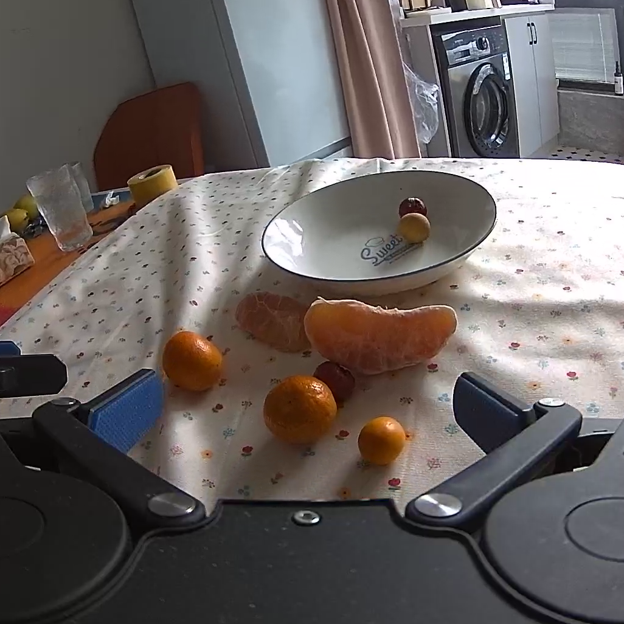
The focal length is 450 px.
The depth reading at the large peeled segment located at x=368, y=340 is 26.9 centimeters.
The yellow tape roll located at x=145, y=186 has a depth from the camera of 69.7 centimeters.
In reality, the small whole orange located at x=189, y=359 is 4.2 centimeters wide.
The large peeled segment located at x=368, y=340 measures 4.1 centimeters across.
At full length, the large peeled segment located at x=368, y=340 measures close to 8.8 centimeters.
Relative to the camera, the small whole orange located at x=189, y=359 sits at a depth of 28.5 centimeters.
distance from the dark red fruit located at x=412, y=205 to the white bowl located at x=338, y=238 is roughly 7.8 centimeters
